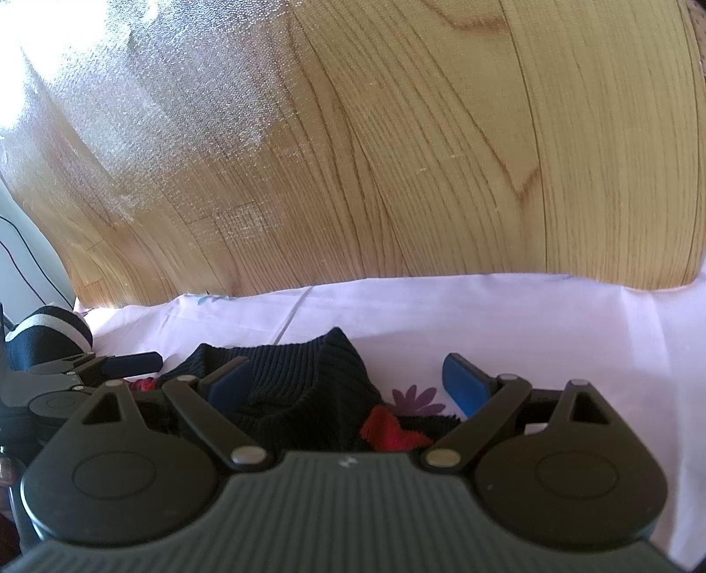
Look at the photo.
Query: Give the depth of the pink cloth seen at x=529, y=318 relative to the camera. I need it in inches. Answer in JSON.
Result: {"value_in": 6.5}
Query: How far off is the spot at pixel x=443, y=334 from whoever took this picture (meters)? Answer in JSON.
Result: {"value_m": 0.186}
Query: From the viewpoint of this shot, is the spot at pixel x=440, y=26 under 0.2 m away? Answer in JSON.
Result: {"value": true}
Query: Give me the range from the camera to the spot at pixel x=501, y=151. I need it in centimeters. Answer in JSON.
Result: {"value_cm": 13.9}
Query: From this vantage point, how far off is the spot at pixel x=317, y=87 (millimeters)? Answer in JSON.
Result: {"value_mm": 142}
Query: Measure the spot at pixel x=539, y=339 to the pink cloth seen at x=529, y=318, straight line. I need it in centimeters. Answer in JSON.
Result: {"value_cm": 1.4}
